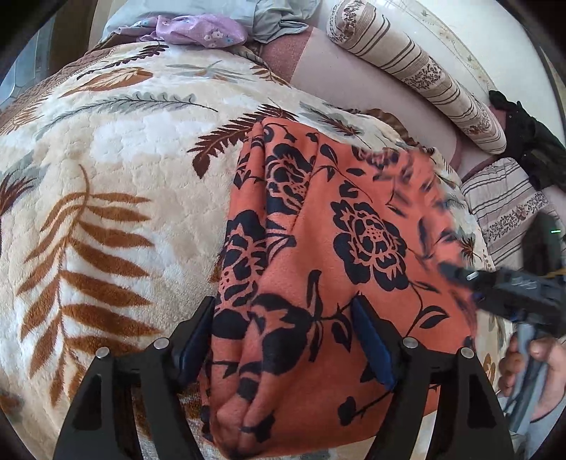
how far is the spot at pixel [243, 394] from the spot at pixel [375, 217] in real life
14.2 centimeters.
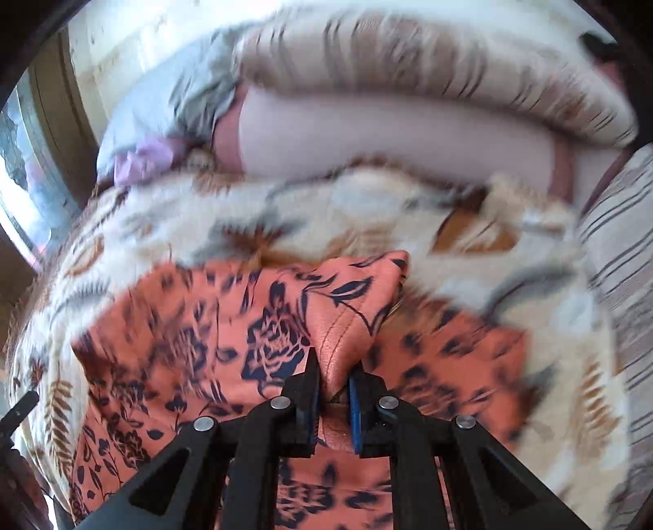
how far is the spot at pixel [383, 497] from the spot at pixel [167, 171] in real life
65.1 centimeters.
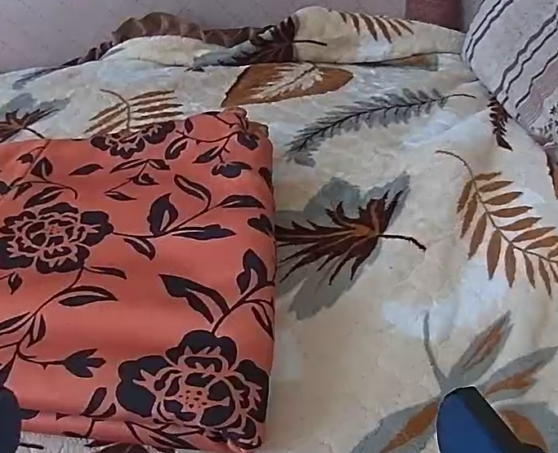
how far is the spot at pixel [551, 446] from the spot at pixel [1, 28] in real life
76.6 centimeters.
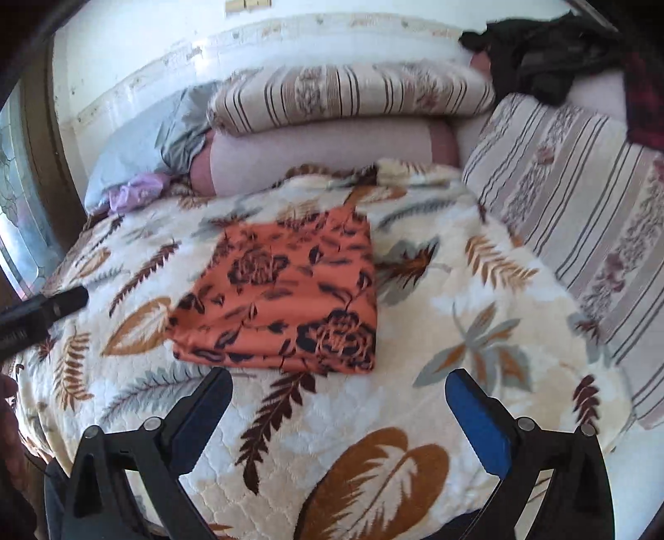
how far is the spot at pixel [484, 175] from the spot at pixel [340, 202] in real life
35.6 centimeters.
